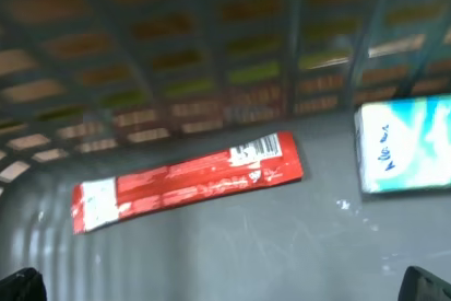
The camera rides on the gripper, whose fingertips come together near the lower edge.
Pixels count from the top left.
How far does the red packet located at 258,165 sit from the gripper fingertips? 14.4 cm
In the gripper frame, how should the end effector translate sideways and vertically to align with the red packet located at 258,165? right: 2.4 cm, down: 3.3 cm
